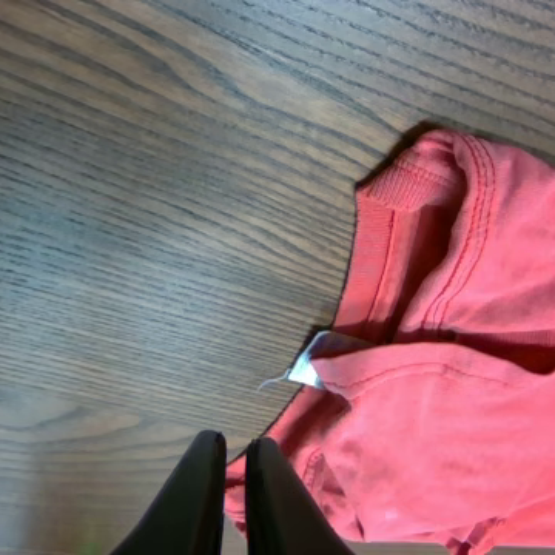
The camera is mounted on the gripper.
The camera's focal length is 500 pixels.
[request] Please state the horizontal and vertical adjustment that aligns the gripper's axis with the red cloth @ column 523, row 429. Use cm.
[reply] The in-plane displacement from the gripper axis to the red cloth @ column 523, row 429 amounts to 14.9 cm to the right and 11.2 cm down.
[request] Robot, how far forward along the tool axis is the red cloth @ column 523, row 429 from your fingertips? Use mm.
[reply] Along the gripper's pointing direction, the red cloth @ column 523, row 429 lies ahead of the fingertips by 128 mm.
